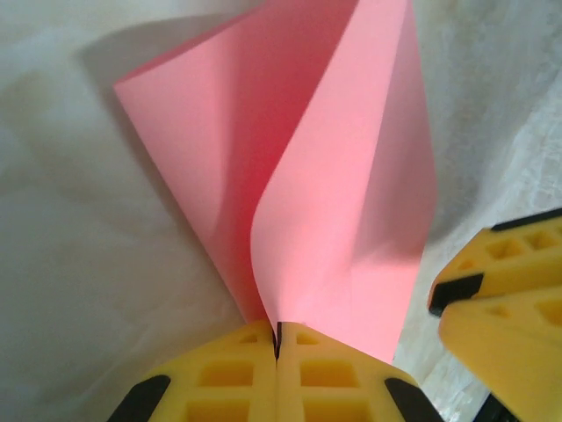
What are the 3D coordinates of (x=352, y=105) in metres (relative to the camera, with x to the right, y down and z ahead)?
(0.022, -0.030, 0.097)

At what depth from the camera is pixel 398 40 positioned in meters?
0.105

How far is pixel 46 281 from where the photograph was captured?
0.205 ft

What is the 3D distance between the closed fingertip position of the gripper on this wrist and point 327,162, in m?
0.050

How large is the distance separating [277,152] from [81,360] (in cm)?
6.2

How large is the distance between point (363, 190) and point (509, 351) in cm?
6.0

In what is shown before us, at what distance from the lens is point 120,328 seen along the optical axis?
7.4 centimetres

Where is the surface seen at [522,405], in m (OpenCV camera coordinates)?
(0.069, 0.053, 0.095)

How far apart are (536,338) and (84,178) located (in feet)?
0.365

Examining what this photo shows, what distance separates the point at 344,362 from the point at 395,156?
7.7cm

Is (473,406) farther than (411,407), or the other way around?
(473,406)

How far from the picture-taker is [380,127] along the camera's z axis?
11.1 cm

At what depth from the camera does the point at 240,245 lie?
3.31 inches

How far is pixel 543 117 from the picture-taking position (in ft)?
0.717

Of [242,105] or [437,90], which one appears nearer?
[242,105]

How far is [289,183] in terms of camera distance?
0.088 metres

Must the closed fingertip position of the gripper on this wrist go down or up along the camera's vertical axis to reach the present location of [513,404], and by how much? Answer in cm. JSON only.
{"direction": "down", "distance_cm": 2.0}

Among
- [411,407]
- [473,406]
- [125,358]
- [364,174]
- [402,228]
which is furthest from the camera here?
[473,406]

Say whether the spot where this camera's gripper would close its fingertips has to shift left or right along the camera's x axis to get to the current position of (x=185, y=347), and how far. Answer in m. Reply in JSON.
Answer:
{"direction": "left", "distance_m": 0.023}

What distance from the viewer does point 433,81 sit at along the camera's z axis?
0.414 feet

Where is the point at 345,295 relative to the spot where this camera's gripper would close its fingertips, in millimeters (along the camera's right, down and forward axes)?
(24, -6, 28)

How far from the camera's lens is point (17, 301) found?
0.197 feet

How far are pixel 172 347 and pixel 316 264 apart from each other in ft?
0.147

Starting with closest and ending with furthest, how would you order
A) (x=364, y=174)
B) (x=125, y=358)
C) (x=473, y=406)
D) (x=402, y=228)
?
(x=125, y=358), (x=364, y=174), (x=402, y=228), (x=473, y=406)

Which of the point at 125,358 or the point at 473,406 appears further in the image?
the point at 473,406

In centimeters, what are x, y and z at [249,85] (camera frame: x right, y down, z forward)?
(-0.5, -2.8, 7.4)
